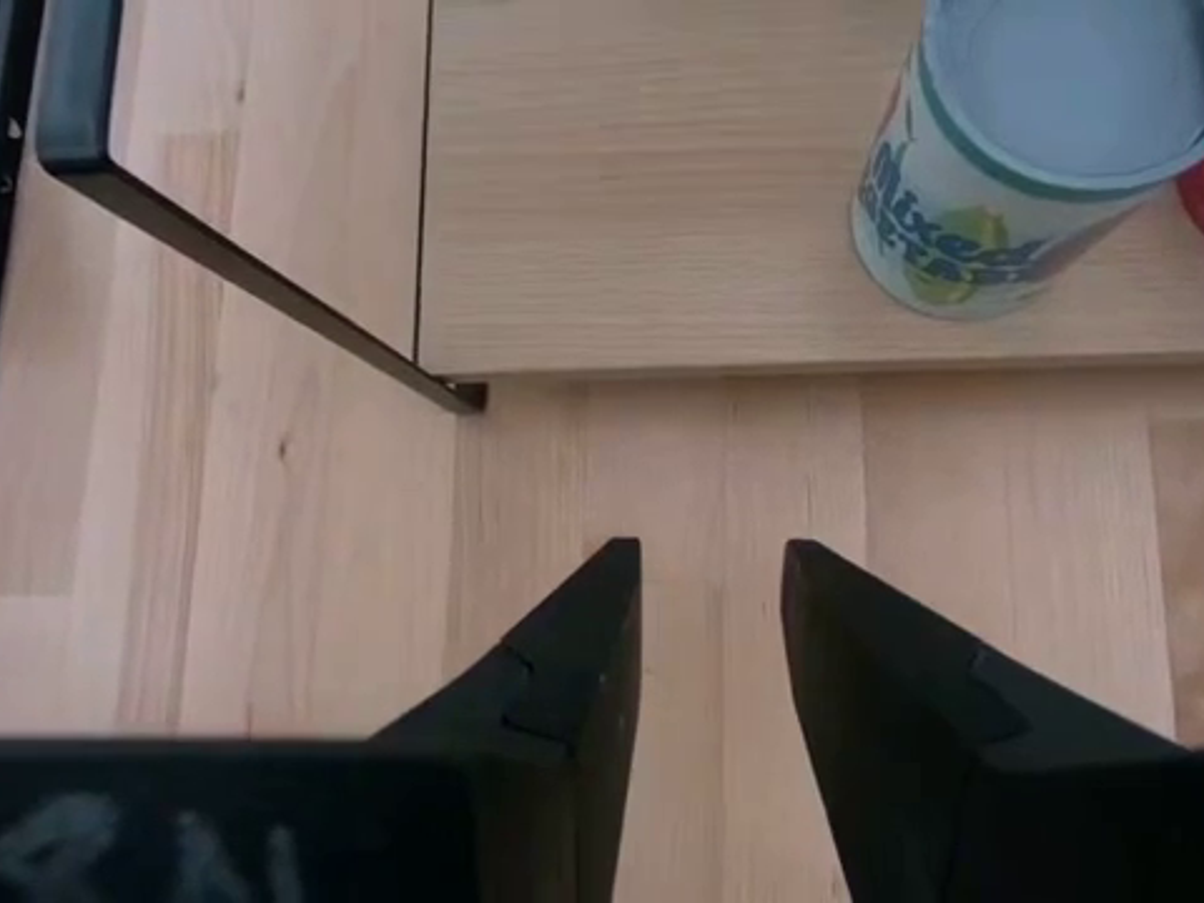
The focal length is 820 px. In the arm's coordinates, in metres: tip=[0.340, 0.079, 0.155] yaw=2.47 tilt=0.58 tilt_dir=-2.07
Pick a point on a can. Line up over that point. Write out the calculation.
Can: at (1067, 99)
Spot straight below the gripper: (726, 616)
Error right in the image ≈ 0.070 m
Error up in the image ≈ 0.098 m
Image right, in the arm's axes = (cos(yaw), sin(yaw)) = (cos(2.47), sin(2.47)) = (-0.783, 0.622)
Image up, in the arm's axes = (-sin(yaw), cos(yaw)) = (-0.622, -0.783)
Move = error right × image right + error up × image up = 0.070 × (-0.783, 0.622) + 0.098 × (-0.622, -0.783) = (-0.116, -0.033) m
Target = tip + move = (0.340, 0.079) + (-0.116, -0.033) = (0.224, 0.046) m
Distance to move = √((-0.116)² + (-0.033)²) = 0.121 m
Lined up before moving (within 0.02 m)? 0.121 ≥ 0.02, so no
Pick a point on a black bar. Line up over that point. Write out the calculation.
Black bar: at (119, 196)
Spot straight below the gripper: (726, 616)
Error right in the image ≈ -0.089 m
Error up in the image ≈ 0.059 m
Image right, in the arm's axes = (cos(yaw), sin(yaw)) = (cos(2.47), sin(2.47)) = (-0.783, 0.622)
Image up, in the arm's axes = (-sin(yaw), cos(yaw)) = (-0.622, -0.783)
Move = error right × image right + error up × image up = -0.089 × (-0.783, 0.622) + 0.059 × (-0.622, -0.783) = (0.033, -0.102) m
Target = tip + move = (0.340, 0.079) + (0.033, -0.102) = (0.373, -0.023) m
Distance to move = √(0.033² + (-0.102)²) = 0.107 m
Lined up before moving (within 0.02 m)? 0.107 ≥ 0.02, so no
